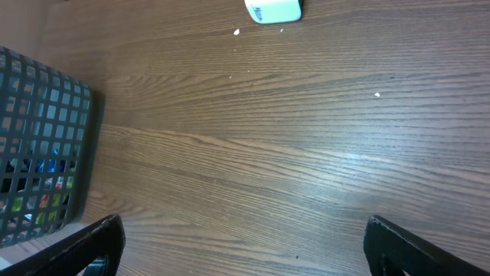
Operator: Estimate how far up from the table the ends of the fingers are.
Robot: About 30.0 centimetres
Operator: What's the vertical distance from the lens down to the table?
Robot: About 38.9 centimetres
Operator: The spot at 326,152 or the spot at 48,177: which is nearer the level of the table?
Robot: The spot at 326,152
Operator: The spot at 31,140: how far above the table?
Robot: About 14.6 centimetres
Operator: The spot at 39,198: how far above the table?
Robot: About 10.8 centimetres
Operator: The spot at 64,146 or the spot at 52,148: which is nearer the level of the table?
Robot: The spot at 64,146
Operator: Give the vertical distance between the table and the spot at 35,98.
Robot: About 15.6 centimetres
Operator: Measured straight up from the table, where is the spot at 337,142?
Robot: About 0.0 centimetres
